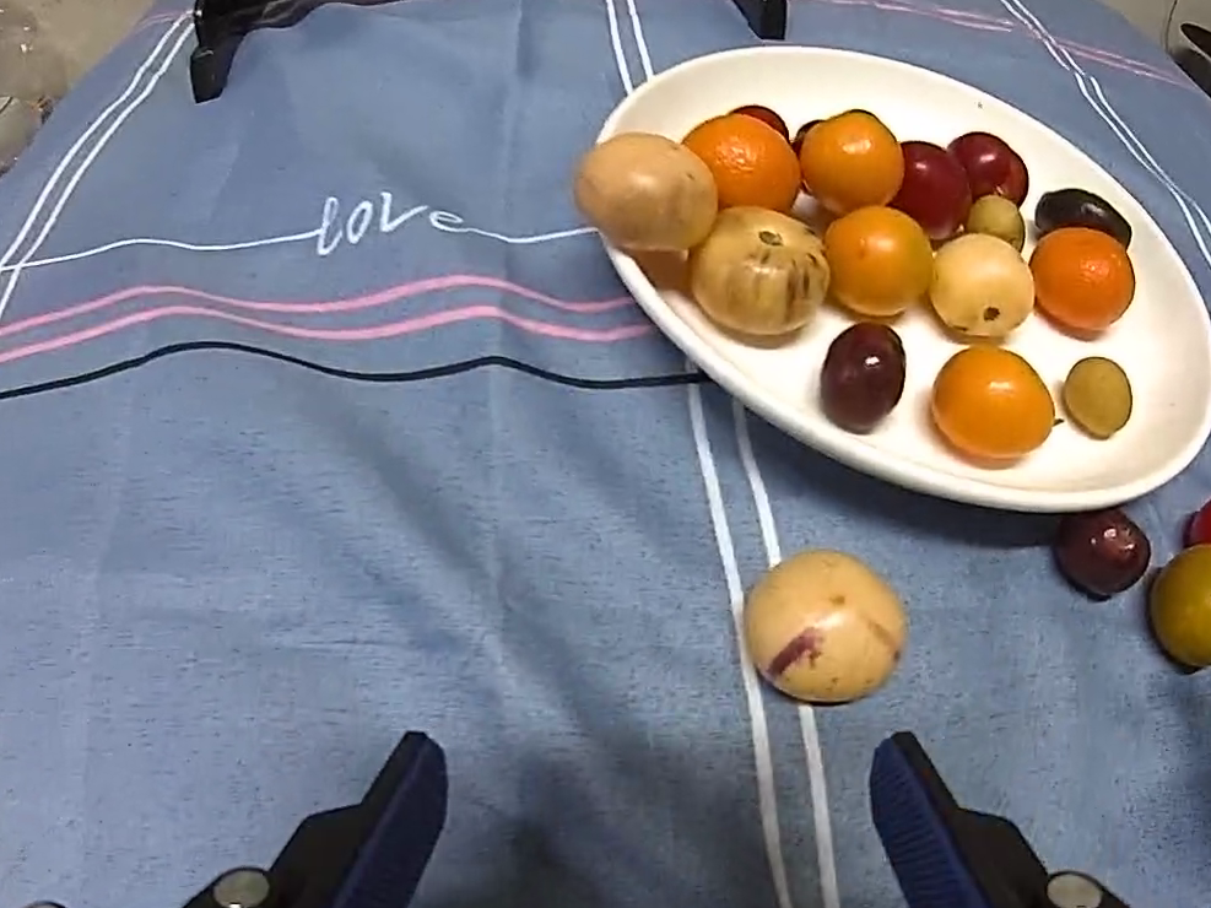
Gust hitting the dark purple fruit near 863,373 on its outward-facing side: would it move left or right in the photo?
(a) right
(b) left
b
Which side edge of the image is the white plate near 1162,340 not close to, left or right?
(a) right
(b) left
b
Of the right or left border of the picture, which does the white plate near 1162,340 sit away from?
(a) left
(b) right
a
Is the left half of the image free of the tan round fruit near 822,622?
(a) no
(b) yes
b
